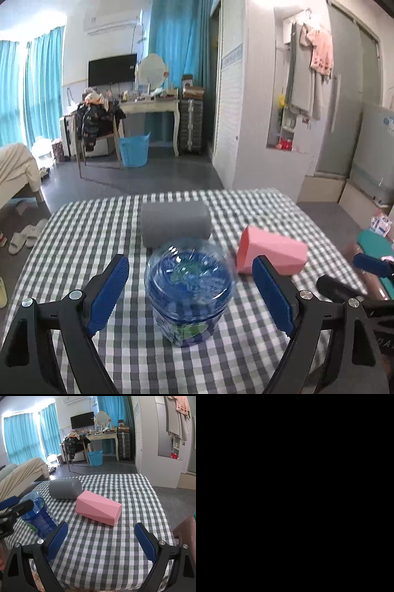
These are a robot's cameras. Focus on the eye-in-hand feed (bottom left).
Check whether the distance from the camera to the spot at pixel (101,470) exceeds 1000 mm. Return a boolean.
true
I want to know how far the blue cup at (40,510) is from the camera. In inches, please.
About 6.1 in.
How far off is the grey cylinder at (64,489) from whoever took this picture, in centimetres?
I'd say 27.6 cm.
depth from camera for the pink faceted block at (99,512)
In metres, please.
Roughly 0.190 m.
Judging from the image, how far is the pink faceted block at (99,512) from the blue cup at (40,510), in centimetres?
The distance is about 12.2 cm.
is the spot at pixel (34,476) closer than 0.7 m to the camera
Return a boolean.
false
